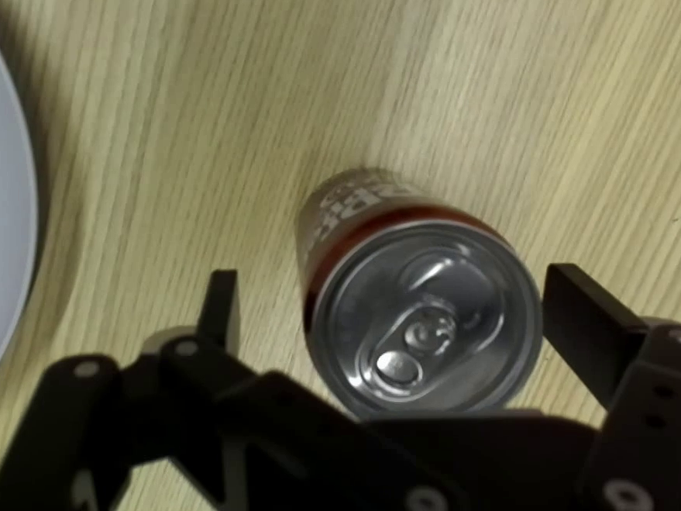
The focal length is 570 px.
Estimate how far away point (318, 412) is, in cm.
8.7
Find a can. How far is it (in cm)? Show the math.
Location: (422, 300)
Edges: (303, 298), (532, 280)
Size in the image = √((532 − 303)² + (298 − 280)²) = 230 px
Physical size ≈ 5.4 cm
Distance = focal length × physical size / size in the image = 570 × 5.4 / 230 = 13.4 cm
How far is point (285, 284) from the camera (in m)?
0.238
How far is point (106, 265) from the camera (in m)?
0.235
